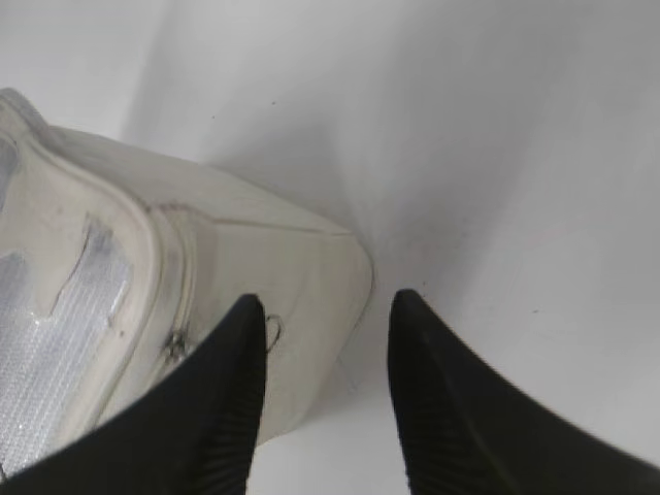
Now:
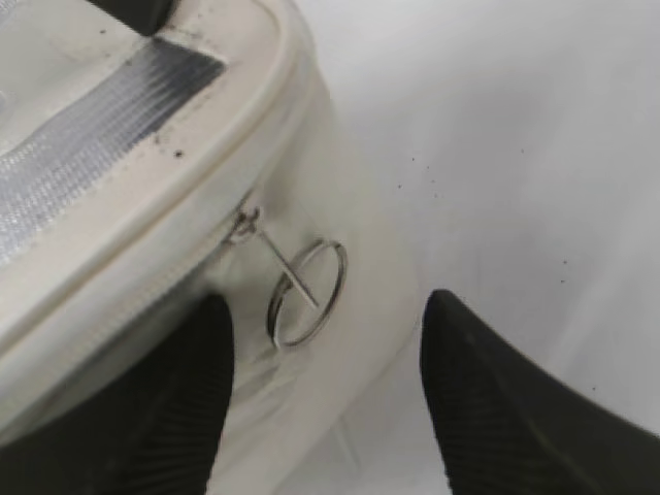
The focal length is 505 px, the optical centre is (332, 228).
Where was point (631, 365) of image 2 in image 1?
[532, 360]
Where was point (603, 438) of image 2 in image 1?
on the gripper
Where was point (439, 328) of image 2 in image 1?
on the gripper
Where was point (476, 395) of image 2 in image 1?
on the gripper
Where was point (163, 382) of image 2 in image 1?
on the gripper
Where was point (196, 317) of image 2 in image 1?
on the gripper
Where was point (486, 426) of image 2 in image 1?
on the gripper
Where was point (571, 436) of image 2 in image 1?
on the gripper
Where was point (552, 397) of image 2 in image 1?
on the gripper
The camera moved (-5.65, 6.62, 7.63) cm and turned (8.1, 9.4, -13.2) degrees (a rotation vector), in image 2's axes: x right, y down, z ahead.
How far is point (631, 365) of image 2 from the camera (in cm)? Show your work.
In image 1: (532, 360)
Lens distortion: small
With the camera's turn undone = (532, 360) rotated by (-8.1, -9.4, 13.2) degrees = (407, 465)
Parallax in x = 407 − 631 = -224 px
Pixels from centre = 407 − 332 = 75 px
Depth = (focal length × move right − pixels from centre × move ahead) ÷ parallax = (505 × (-5.65) − 75 × 7.63) ÷ (-224) = (-2853.25 − 572.25) ÷ (-224) = -3425.5 ÷ (-224) = 15.3 cm
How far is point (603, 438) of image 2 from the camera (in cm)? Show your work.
In image 1: it moves with the camera, so can't triangulate
Estimated depth ≈ 6.5 cm
